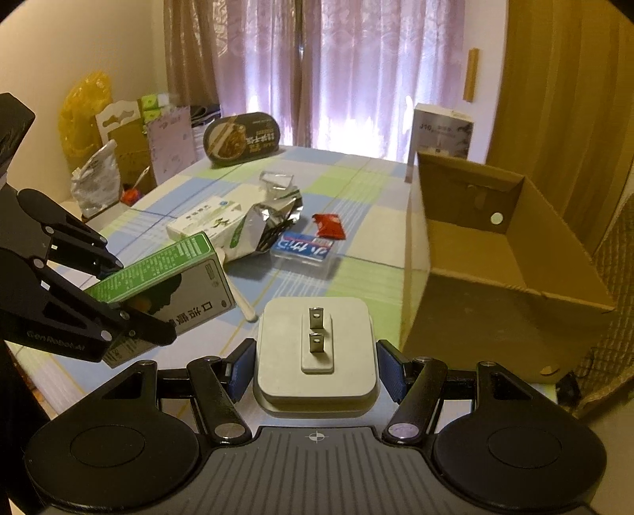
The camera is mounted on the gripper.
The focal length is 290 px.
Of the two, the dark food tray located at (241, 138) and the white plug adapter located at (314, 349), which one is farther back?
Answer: dark food tray
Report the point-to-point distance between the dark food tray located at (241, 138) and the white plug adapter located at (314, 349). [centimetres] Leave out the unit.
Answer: 70.9
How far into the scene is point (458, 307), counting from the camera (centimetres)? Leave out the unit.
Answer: 22.1
